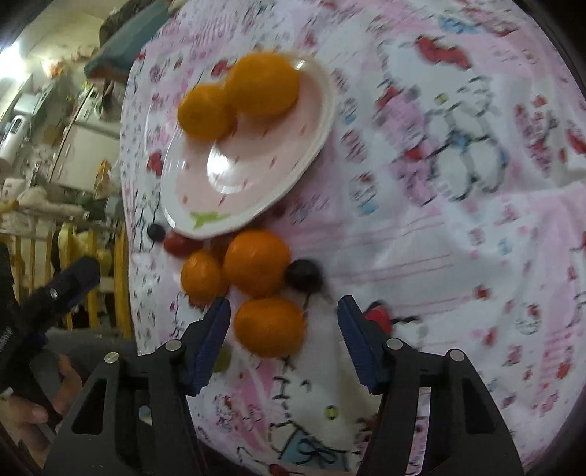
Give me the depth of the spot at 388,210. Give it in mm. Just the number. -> 119
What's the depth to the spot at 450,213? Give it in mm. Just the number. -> 98
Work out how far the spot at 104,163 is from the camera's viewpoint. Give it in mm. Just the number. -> 1472
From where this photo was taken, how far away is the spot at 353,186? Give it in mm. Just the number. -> 129
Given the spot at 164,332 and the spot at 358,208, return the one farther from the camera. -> spot at 164,332
